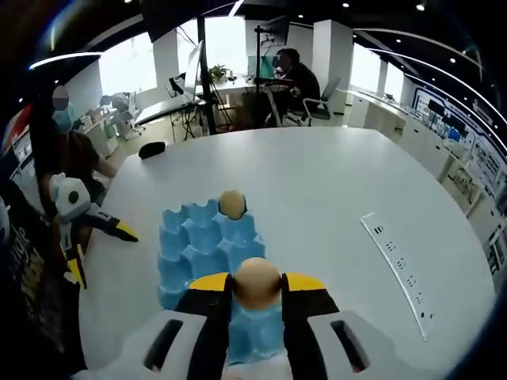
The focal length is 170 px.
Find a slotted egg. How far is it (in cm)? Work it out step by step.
Position in the image: (232, 204)
Edges: (232, 190), (232, 219)
Span in pixels = 219 - 190 = 29 px
Real span ≈ 4.4 cm
Depth = focal length * real span / span in pixels = 170 * 4.4 / 29 = 25.8 cm
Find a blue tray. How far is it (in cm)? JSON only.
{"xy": [207, 245], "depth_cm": 20.9}
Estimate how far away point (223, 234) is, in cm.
21.9
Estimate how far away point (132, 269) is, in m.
0.20
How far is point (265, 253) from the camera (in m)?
0.23
